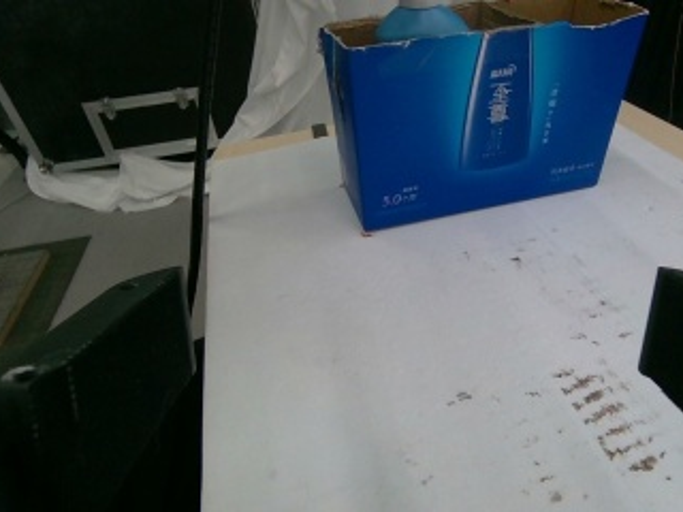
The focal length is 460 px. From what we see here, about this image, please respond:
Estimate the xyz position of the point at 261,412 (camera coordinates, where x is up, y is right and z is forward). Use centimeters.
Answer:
(-10.0, -5.1, 29.9)

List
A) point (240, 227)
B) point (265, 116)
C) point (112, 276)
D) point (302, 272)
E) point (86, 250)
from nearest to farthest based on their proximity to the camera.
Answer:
point (302, 272) < point (240, 227) < point (112, 276) < point (86, 250) < point (265, 116)

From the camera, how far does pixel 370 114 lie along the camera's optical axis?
14.26 inches

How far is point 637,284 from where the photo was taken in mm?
343

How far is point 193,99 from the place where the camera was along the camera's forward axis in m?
1.780

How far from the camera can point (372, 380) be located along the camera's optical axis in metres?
0.307

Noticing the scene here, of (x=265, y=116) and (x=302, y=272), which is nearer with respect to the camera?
(x=302, y=272)

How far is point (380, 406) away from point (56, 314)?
1.388m

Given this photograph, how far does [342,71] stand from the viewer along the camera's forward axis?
35.1 centimetres

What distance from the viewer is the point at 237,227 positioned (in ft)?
1.533

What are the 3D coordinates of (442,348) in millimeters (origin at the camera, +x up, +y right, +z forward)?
(-65, 71, 320)

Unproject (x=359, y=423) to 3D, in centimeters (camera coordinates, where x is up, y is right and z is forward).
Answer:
(-10.3, 1.2, 28.4)

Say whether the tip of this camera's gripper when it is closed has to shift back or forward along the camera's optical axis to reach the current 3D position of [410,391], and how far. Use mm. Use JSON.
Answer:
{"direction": "forward", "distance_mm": 186}

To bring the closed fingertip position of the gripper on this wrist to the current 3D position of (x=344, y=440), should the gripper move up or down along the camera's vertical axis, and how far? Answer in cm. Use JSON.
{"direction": "down", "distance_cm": 10.2}

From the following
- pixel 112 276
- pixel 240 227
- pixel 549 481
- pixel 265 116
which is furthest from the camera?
pixel 265 116

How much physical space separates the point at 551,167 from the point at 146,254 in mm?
1426

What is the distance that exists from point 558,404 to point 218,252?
309 mm

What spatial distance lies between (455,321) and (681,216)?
24.8 centimetres

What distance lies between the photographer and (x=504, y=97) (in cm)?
37.2

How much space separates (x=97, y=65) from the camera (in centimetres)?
168.6

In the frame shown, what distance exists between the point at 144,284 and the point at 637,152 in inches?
22.19

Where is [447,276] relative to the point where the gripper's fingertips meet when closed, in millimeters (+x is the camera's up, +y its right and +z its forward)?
(-8, 71, 265)

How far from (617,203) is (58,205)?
2035 mm

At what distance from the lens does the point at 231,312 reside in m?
0.374

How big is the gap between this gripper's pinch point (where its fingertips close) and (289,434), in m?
0.206

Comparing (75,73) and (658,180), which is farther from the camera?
(75,73)

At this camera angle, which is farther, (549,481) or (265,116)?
(265,116)
